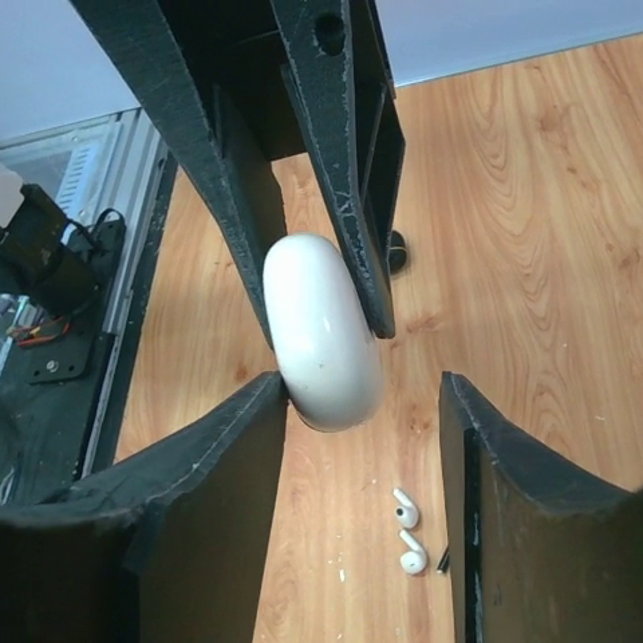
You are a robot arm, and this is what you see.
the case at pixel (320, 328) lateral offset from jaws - left by 0.8 centimeters
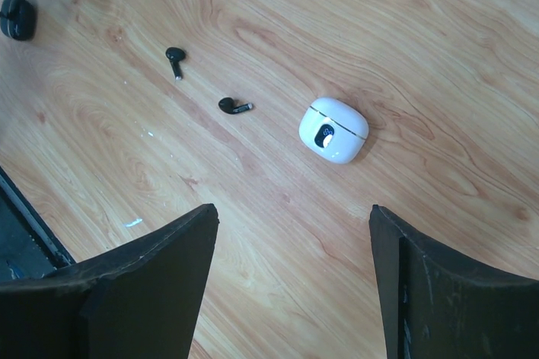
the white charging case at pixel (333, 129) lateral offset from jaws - right by 3.0 centimeters
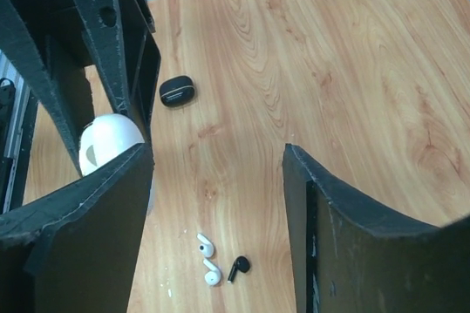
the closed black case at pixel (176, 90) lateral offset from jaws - left by 7.2 centimeters
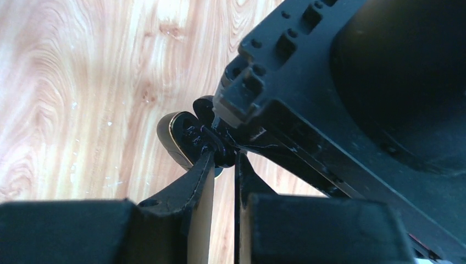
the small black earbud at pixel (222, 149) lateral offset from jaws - right by 0.1 centimeters
